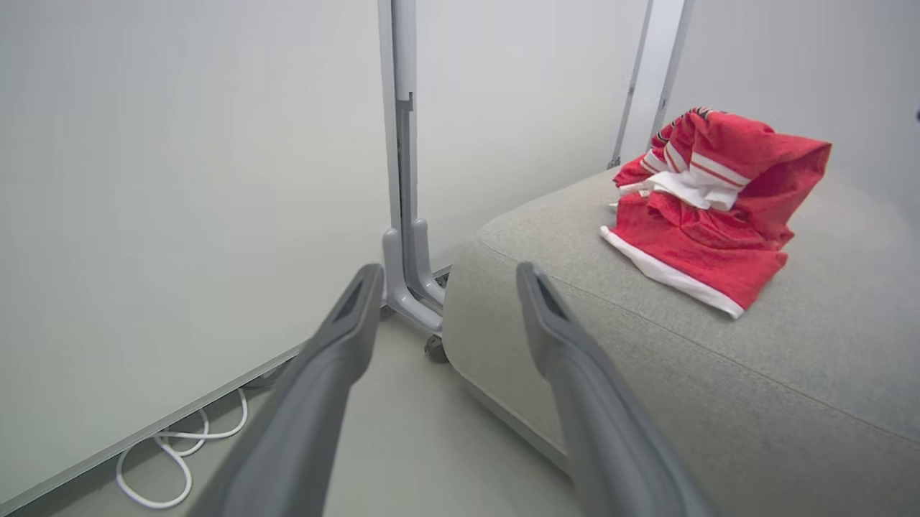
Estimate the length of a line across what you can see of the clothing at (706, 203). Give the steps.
True span ≈ 17.3 cm
Endpoints: (671, 286), (744, 118)
Apparent span = √((744 − 671)² + (286 − 118)²) = 183 px
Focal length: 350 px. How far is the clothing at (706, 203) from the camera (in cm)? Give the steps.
Distance from the camera = focal length × true span / apparent span = 350 × 17.3 / 183 = 33.1 cm
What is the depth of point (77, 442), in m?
0.438
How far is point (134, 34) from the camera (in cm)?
35.8
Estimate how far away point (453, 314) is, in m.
0.541
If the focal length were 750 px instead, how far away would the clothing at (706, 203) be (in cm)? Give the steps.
Distance from the camera = focal length × true span / apparent span = 750 × 17.3 / 183 = 70.9 cm
